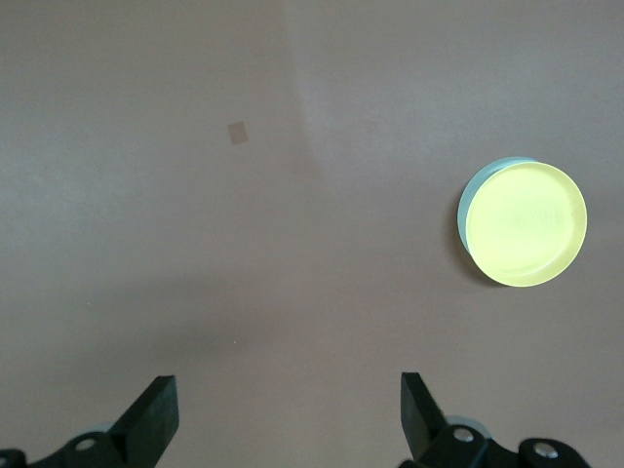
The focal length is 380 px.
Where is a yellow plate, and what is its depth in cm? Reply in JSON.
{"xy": [527, 214], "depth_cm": 58.1}
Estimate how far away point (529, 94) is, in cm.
56.6
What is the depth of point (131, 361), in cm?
58.7
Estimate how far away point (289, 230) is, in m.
0.574
